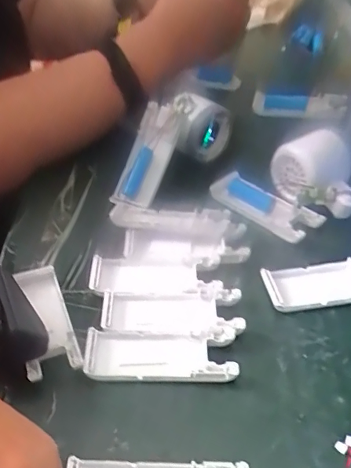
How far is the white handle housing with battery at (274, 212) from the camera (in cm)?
43.9
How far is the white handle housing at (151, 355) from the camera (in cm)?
33.0
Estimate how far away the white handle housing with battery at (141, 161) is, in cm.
45.9
